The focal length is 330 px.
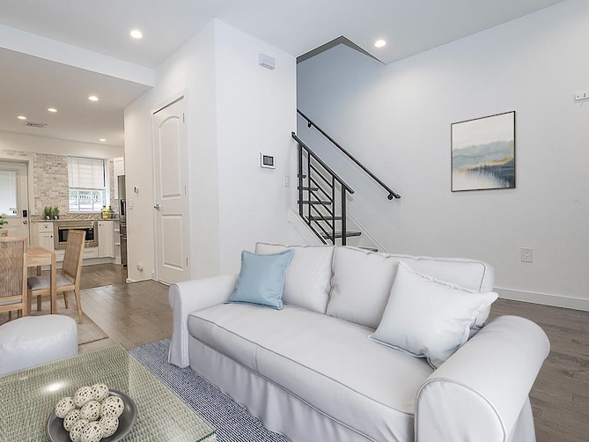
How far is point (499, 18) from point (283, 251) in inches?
135

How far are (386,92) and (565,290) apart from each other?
299cm

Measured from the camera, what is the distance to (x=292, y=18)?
3.40 meters

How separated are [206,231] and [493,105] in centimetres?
338

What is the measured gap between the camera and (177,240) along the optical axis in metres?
3.95

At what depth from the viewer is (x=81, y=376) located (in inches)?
50.8

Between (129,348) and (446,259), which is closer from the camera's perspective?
(446,259)

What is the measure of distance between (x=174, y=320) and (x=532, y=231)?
3603mm

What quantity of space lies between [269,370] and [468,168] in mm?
3484

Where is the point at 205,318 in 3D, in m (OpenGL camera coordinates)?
(-0.53, -0.57, -1.89)

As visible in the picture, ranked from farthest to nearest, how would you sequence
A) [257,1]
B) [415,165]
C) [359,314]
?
[415,165] > [257,1] > [359,314]

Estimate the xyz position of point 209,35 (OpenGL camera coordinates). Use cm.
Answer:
(-91, 190, -339)

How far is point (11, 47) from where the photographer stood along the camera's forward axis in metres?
3.16

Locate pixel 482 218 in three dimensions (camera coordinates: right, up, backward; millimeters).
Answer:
(2045, 16, -3934)

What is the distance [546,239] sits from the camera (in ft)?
11.8

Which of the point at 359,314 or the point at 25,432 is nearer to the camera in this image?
the point at 25,432

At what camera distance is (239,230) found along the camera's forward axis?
3.57 m

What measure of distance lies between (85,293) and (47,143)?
438 cm

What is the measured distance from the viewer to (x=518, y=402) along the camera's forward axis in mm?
998

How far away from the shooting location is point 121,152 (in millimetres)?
7824

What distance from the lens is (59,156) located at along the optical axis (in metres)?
6.60

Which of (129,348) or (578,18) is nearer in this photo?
(129,348)

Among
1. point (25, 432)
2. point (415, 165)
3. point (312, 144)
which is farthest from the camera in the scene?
point (312, 144)
